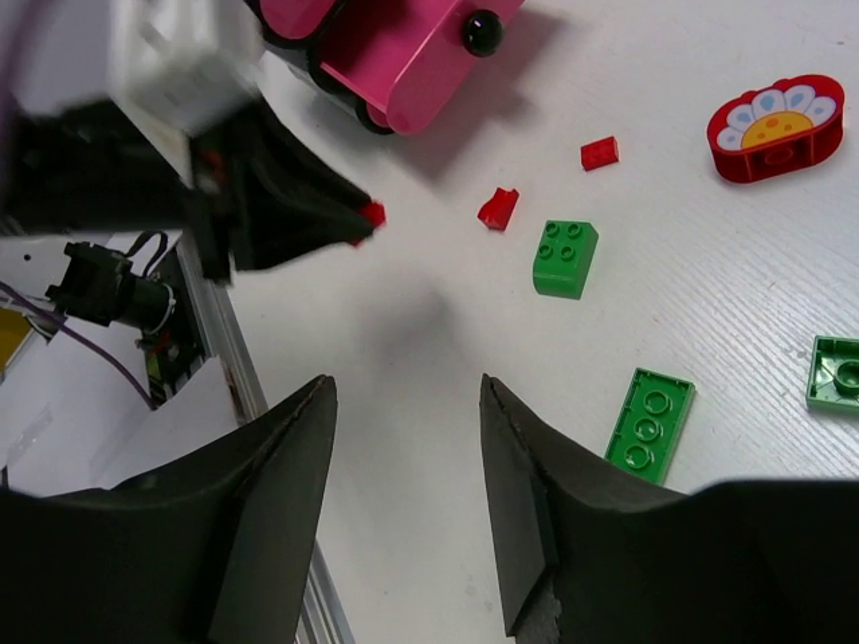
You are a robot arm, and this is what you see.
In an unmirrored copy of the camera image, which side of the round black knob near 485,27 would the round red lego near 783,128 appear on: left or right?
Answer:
right
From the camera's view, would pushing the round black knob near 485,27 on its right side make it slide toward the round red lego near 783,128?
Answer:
no
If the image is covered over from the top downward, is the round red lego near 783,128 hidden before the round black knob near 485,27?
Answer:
no
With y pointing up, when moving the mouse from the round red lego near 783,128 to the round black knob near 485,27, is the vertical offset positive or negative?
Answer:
positive
